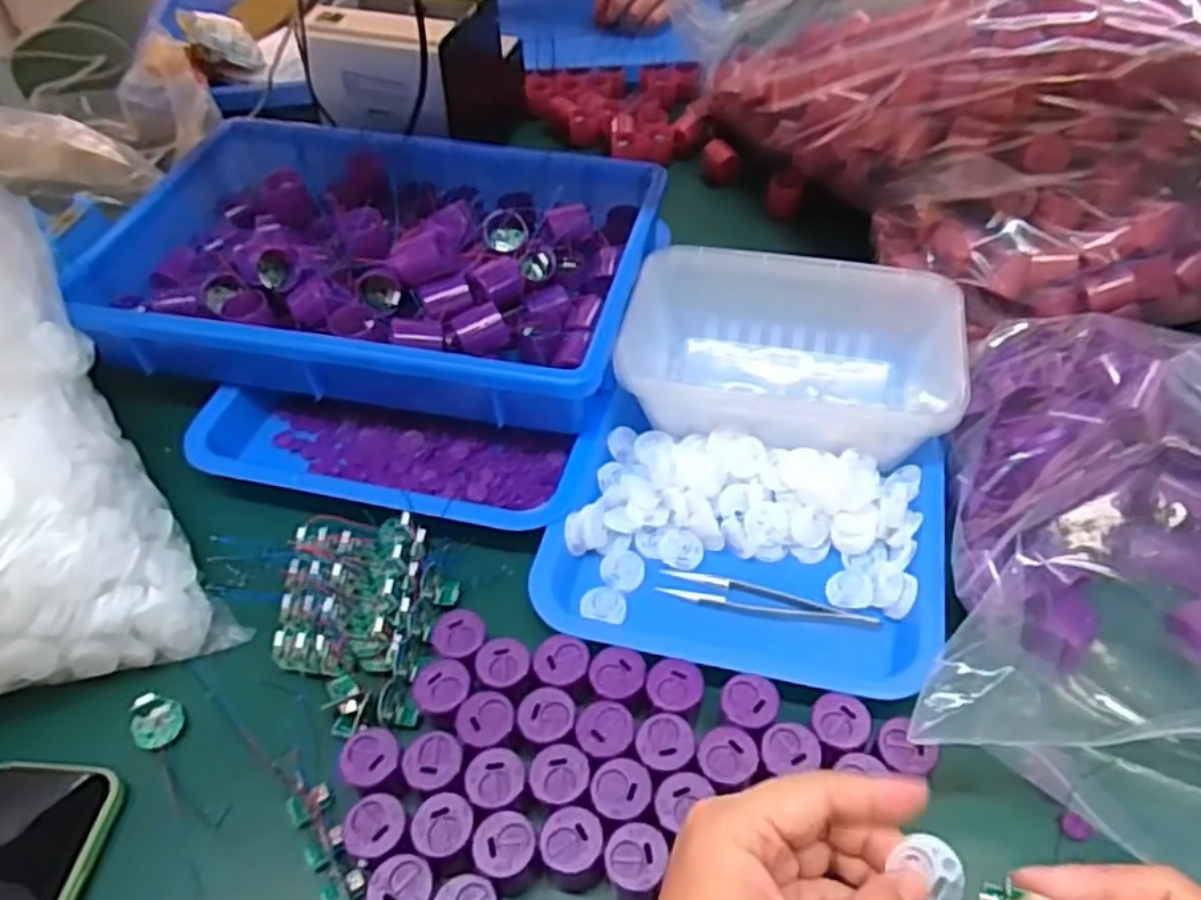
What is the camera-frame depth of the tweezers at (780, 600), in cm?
47.1
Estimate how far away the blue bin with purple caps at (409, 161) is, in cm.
59.8
